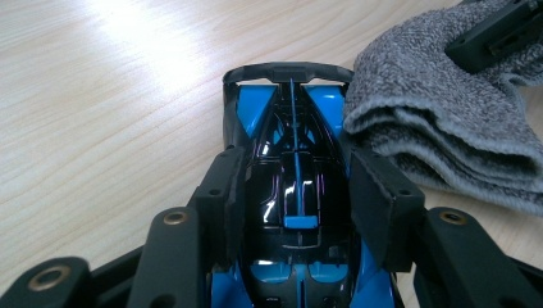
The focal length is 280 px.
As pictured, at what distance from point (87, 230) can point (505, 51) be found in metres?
0.223

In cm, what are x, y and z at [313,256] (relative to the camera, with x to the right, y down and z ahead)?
(1.2, 3.0, 8.3)

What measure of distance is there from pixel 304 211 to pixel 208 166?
0.077 metres

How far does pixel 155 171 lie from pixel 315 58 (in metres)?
0.134

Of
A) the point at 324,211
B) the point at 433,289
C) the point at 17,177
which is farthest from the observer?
the point at 17,177

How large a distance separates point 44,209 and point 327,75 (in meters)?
0.148

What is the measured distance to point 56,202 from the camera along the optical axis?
0.132 meters

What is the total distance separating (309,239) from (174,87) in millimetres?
141

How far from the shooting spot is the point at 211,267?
75 millimetres

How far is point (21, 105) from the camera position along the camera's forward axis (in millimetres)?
168

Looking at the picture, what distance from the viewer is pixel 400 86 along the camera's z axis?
102mm

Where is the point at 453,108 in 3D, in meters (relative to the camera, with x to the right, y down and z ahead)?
(0.069, -0.017, 0.105)

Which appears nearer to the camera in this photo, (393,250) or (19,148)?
(393,250)

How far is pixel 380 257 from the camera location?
0.073 meters

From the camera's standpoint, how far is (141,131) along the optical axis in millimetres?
159

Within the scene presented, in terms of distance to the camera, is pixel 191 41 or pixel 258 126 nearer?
pixel 258 126

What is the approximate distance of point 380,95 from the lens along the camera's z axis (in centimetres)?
10.0

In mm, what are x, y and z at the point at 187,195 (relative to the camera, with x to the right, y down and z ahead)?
(-41, 20, 136)

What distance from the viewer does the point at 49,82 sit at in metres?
0.180

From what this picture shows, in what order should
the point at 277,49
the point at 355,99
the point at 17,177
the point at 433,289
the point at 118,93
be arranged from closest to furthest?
1. the point at 433,289
2. the point at 355,99
3. the point at 17,177
4. the point at 118,93
5. the point at 277,49

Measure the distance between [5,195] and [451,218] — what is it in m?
0.185

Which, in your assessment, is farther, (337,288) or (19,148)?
(19,148)

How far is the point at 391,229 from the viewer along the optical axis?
0.069 m
